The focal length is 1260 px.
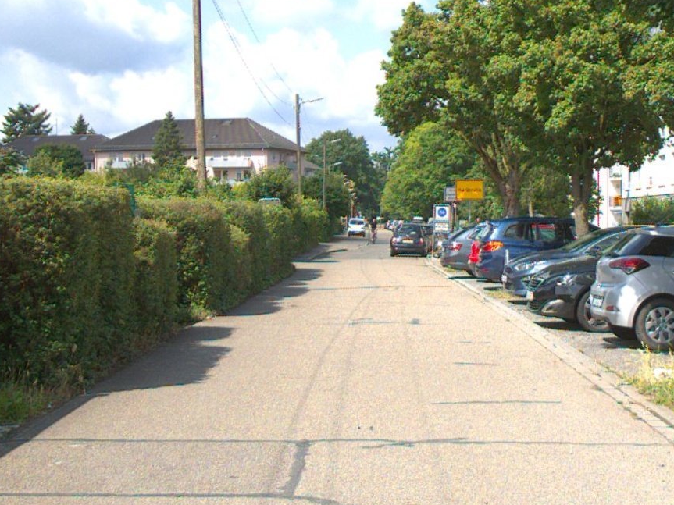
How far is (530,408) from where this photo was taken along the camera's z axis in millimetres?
10317

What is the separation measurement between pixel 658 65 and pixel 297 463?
1765cm

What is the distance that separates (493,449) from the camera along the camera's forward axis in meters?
8.51

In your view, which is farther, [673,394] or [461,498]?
[673,394]

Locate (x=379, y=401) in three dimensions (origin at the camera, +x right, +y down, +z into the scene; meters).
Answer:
(0.37, 1.21, 10.80)

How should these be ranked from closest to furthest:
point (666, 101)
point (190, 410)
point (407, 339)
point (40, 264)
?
1. point (190, 410)
2. point (40, 264)
3. point (407, 339)
4. point (666, 101)

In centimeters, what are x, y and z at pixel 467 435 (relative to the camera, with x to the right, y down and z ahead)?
(94, 125, 905)

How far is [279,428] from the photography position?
9.25 meters

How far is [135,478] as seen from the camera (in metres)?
7.51

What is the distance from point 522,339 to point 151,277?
4892 mm

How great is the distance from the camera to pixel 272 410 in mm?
10179

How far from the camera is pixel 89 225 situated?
11200 millimetres

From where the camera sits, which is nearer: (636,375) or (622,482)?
(622,482)

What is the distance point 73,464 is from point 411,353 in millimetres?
7078

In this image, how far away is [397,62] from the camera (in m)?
41.3

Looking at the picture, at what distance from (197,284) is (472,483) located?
12.7 m

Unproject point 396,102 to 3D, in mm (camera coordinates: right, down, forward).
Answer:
(1818, -4372, 38516)

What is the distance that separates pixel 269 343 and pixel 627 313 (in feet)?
14.3

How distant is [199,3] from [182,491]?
65.4 ft

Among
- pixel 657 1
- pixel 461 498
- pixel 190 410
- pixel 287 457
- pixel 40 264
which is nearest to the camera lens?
pixel 461 498

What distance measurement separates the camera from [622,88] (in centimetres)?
2410

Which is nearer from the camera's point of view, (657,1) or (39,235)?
(39,235)

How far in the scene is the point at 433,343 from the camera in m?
15.8
